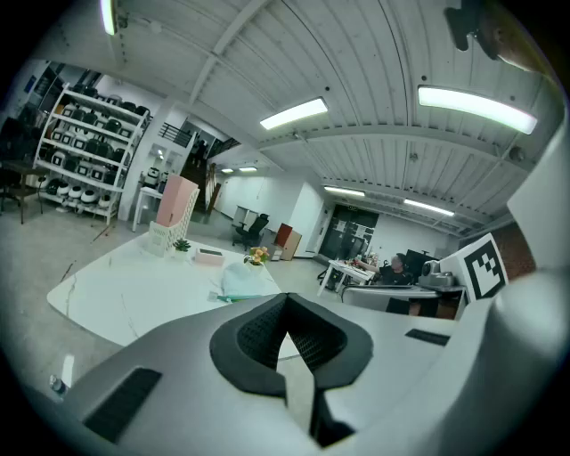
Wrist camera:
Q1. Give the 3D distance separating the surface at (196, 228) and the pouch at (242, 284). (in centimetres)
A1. 342.2 centimetres

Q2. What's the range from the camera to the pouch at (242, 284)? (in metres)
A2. 0.479 metres

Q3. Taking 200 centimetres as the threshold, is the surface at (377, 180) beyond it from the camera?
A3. yes

